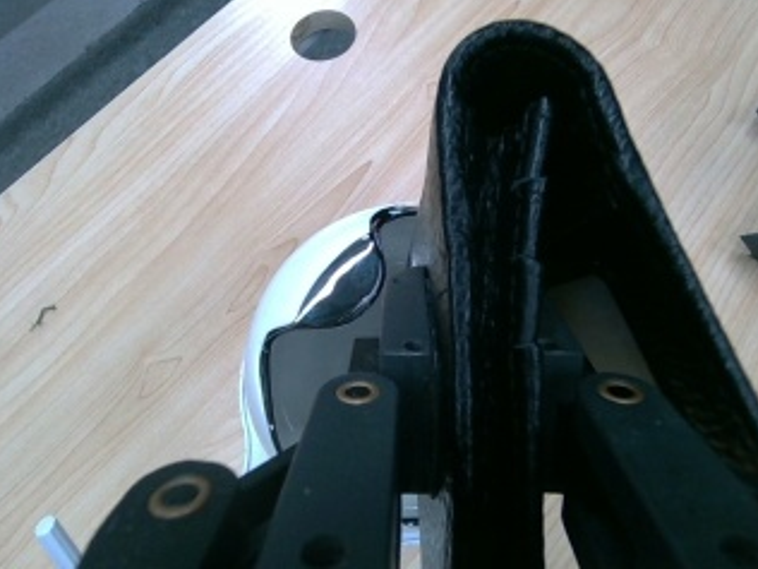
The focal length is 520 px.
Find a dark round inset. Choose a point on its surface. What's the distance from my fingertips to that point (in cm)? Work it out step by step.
Where the fingertips would meet: pixel (450, 315), depth ≈ 11.4 cm
Dark round inset: pixel (322, 37), depth ≈ 38.6 cm
Forward = object depth - fingertip depth = 38.6 - 11.4 = 27.2 cm
Right of the fingertips ≈ -7.2 cm
Down from the fingertips ≈ -18.9 cm
Straight-line distance = sqrt(forward^2 + right^2 + down^2) = sqrt(27.2^2 + (-7.2)^2 + (-18.9)^2) = 33.9 cm
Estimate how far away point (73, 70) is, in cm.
113.6
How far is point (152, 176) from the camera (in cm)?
35.2
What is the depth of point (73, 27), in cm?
117.5
